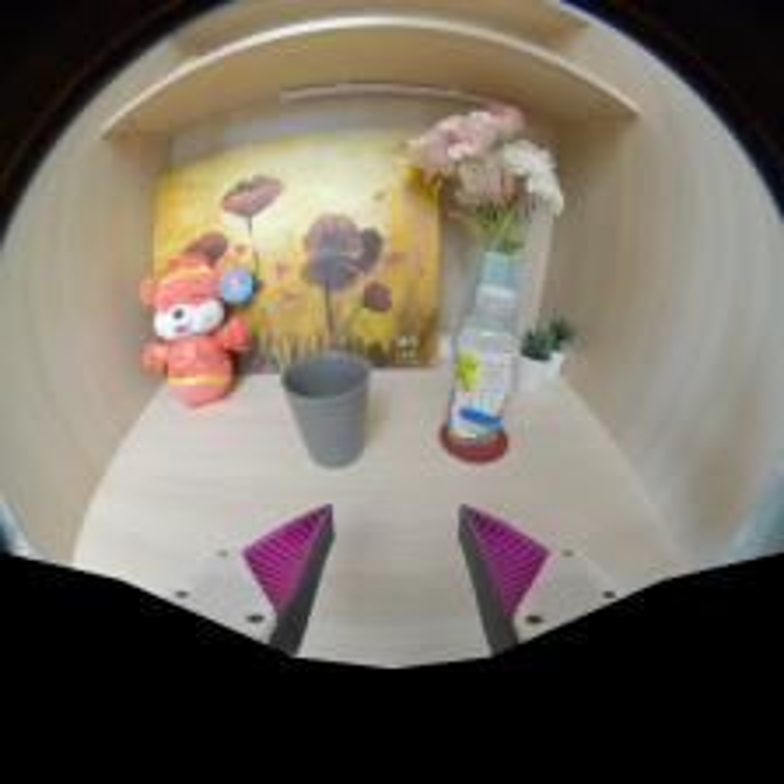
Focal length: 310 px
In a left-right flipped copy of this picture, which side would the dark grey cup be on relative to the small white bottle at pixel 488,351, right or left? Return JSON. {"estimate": "right"}
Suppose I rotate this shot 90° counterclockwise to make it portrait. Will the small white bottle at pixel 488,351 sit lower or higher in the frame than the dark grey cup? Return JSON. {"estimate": "higher"}
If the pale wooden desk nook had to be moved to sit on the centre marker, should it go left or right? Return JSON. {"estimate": "right"}
